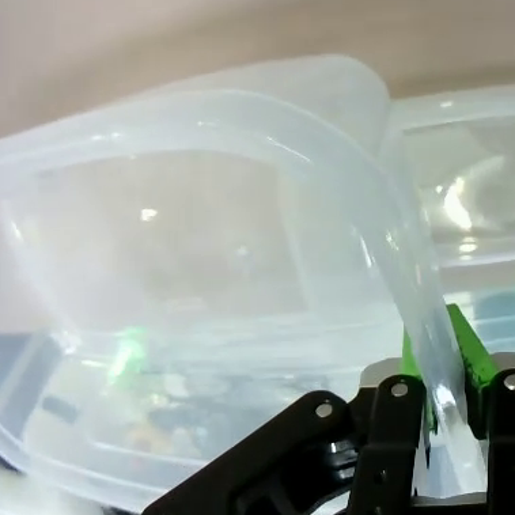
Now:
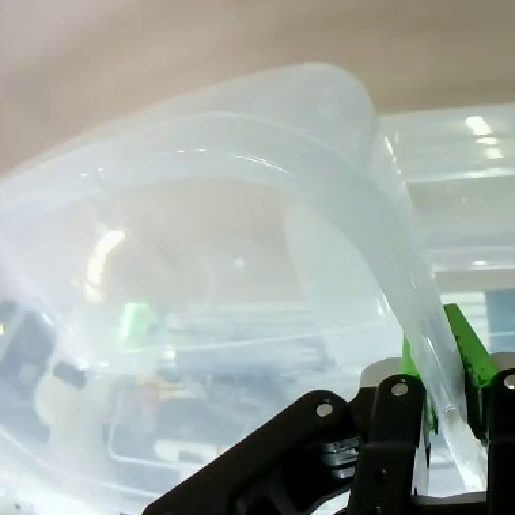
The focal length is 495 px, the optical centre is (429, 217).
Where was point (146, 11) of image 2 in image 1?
[158, 18]
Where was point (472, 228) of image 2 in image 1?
[454, 221]
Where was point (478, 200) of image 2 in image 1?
[458, 189]
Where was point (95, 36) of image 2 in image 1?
[110, 42]
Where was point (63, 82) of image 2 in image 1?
[76, 88]
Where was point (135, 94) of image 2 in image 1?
[142, 97]
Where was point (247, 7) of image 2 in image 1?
[247, 11]
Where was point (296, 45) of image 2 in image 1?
[289, 44]
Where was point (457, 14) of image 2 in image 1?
[425, 9]
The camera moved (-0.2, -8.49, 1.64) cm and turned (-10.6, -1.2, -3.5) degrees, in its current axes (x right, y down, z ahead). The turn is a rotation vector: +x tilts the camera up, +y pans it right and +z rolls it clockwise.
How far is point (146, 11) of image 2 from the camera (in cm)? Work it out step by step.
Same point in image 1: (158, 18)
Lens distortion: too large to triangulate
Depth ≈ 27.3 cm
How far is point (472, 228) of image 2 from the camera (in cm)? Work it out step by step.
Same point in image 1: (454, 221)
Lens distortion: small
Without the rotation = (454, 221) rotated by (10.6, 1.2, 3.5) degrees = (467, 130)
Parallax in y = 130 - 228 = -98 px
Pixels from centre = 130 - 217 = -87 px
Depth = (focal length * move down - pixels from centre * move ahead) / parallax = (495 * (-8.49) - (-87) * 1.64) / (-98) = (-4202.55 - (-142.68)) / (-98) = -4059.87 / (-98) = 41.4 cm
